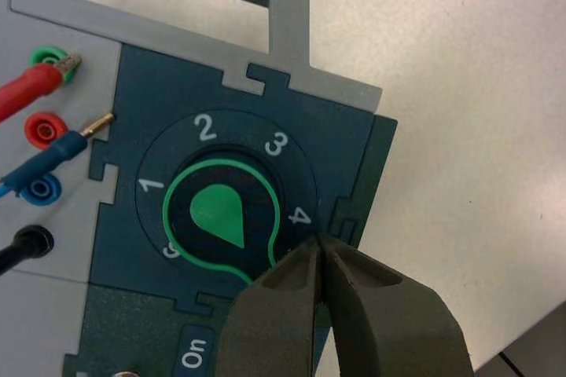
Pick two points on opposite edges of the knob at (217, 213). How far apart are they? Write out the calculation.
Physical size ≈ 4.1 cm
Edges: (162, 207), (279, 221)
Apparent size = sqrt((279 - 162)^2 + (221 - 207)^2) = 118 px
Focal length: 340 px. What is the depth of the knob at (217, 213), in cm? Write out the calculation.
Distance = focal length * physical size / apparent size = 340 * 4.1 / 118 = 11.8 cm
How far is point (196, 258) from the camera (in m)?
0.124
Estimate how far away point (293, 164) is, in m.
0.140
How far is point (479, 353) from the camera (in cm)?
28.5
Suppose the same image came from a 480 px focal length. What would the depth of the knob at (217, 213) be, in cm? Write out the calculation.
Distance = focal length * physical size / apparent size = 480 * 4.1 / 118 = 16.7 cm
